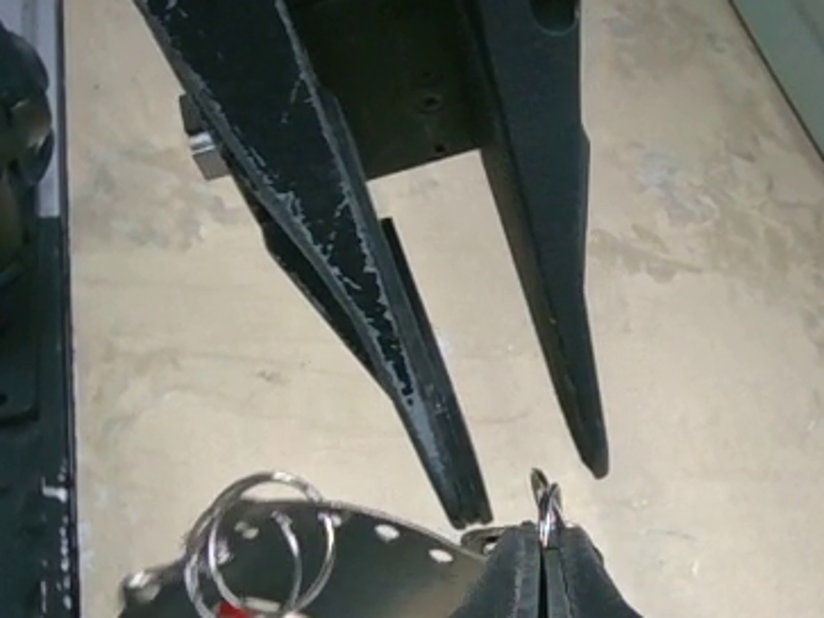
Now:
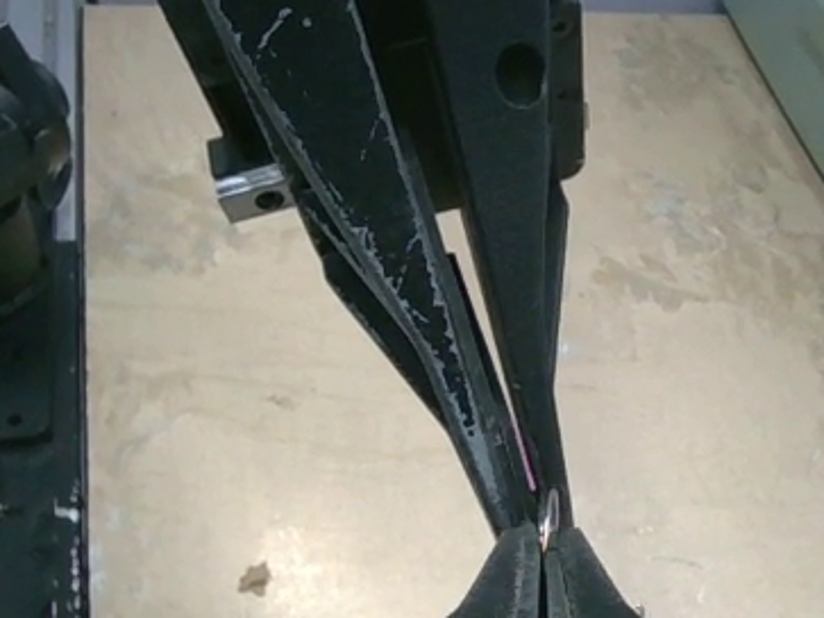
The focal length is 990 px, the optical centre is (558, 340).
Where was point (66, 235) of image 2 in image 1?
[50, 210]
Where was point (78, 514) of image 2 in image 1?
[66, 494]
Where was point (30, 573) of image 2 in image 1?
[18, 553]
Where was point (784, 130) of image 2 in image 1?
[777, 99]
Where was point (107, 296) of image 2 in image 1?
[92, 273]
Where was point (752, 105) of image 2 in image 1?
[744, 74]
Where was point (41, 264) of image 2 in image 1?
[25, 240]
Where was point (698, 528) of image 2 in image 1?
[692, 500]
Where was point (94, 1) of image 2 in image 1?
out of view
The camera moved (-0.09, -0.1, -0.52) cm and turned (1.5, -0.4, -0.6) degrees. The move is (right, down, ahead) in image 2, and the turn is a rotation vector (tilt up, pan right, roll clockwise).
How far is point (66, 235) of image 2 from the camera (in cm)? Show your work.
Match in image 1: (50, 210)
Lens distortion: small
Corrected for the turn = (50, 210) rotated by (-1.5, 0.4, 0.6) degrees = (62, 231)
Parallax in x = 62 - 66 = -4 px, too small to triangulate
Depth ≈ 54.1 cm
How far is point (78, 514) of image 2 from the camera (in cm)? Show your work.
Match in image 1: (66, 494)
Lens distortion: small
Corrected for the turn = (66, 494) rotated by (-1.5, 0.4, 0.6) degrees = (71, 515)
Parallax in x = 71 - 78 = -7 px, too small to triangulate
Depth ≈ 44.5 cm
